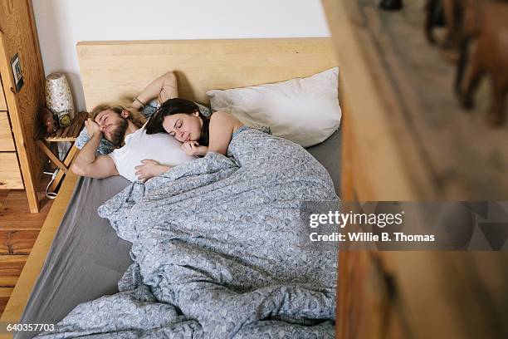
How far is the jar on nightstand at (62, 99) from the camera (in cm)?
283.0
